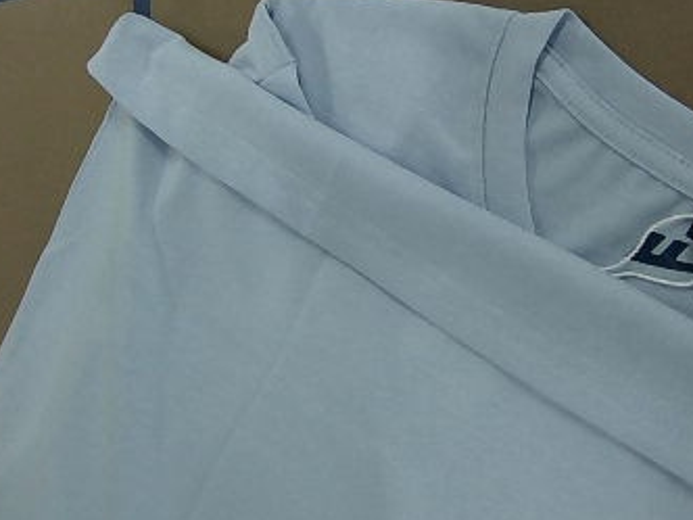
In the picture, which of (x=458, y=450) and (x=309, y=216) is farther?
(x=309, y=216)

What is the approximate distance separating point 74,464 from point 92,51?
0.624 ft

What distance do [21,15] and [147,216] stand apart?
137mm

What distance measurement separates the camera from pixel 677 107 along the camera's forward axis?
323 millimetres

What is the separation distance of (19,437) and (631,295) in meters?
0.283

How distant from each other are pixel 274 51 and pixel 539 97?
118mm

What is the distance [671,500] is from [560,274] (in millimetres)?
80

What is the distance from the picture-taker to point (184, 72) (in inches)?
16.56

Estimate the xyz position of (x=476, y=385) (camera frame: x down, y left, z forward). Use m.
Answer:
(0.044, -0.047, 0.351)

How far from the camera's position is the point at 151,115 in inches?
16.84

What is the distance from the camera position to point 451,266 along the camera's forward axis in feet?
1.169

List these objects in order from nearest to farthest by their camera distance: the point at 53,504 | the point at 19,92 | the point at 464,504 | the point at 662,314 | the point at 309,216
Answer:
the point at 662,314
the point at 464,504
the point at 309,216
the point at 53,504
the point at 19,92

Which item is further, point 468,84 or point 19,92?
point 19,92

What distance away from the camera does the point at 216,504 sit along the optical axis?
399mm

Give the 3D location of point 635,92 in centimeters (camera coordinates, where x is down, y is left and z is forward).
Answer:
(-5.8, -10.0, 33.0)

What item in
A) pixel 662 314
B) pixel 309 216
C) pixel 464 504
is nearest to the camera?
pixel 662 314

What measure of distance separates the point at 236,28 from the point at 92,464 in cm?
20.0

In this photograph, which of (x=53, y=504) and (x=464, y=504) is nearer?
(x=464, y=504)

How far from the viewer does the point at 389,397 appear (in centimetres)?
36.6

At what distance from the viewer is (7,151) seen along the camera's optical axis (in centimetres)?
47.5

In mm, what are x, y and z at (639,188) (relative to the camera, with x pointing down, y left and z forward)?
(-24, -100, 328)

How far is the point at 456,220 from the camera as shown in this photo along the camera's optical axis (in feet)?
1.172

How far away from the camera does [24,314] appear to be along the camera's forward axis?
456 mm
